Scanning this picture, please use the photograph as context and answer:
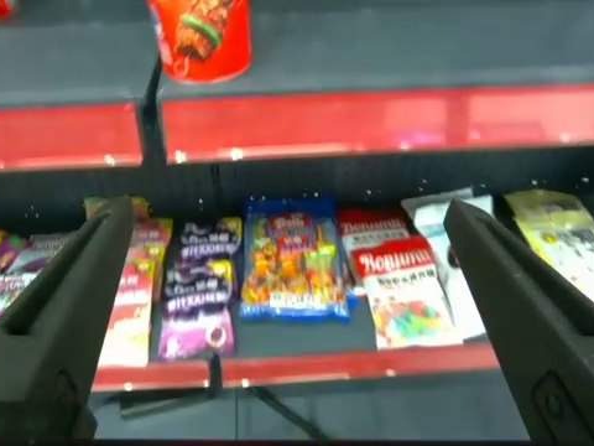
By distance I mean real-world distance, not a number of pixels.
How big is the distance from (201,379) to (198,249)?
0.673 ft

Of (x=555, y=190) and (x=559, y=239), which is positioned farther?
(x=555, y=190)

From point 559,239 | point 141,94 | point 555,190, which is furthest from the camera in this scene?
point 555,190

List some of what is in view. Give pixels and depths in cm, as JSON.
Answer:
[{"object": "snack packets", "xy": [293, 259], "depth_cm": 62.6}]

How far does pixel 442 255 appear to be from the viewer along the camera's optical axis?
2.101 ft

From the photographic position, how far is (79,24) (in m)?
0.343

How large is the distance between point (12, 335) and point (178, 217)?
26.23 inches

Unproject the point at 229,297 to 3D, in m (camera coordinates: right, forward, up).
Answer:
(-0.101, 0.596, -0.112)

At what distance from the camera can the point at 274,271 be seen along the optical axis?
608 millimetres

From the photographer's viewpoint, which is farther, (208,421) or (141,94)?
(208,421)

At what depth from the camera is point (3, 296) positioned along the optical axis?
1.864ft

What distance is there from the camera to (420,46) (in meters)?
0.312

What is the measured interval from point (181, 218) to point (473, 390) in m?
0.743

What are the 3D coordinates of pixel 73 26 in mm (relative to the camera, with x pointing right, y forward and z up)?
(-196, 341, 172)

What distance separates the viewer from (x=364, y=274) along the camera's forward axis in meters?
0.621

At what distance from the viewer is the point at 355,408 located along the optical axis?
889 millimetres

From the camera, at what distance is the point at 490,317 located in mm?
107

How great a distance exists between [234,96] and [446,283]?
48.0 cm
